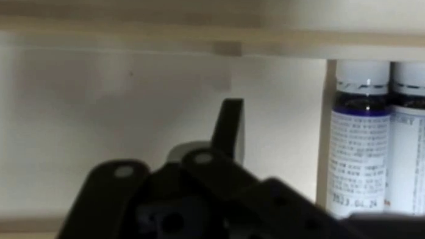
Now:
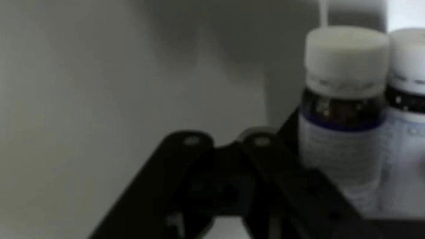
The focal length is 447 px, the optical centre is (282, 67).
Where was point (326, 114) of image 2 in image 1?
moved
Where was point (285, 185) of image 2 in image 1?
on the gripper
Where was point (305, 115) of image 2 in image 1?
moved
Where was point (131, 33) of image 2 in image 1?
out of view
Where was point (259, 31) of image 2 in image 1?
out of view
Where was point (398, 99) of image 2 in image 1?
moved
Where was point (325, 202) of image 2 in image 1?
on the gripper
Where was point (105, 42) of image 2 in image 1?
out of view
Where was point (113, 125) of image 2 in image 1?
out of view
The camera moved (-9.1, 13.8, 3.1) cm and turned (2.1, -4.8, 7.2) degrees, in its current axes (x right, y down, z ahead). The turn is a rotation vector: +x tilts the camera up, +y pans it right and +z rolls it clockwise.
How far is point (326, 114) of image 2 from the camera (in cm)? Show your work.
Same point in image 1: it moved, so can't triangulate
Depth by eye: about 12.9 cm
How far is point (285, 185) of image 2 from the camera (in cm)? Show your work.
Same point in image 1: it moves with the camera, so can't triangulate
Depth by eye: about 9.7 cm
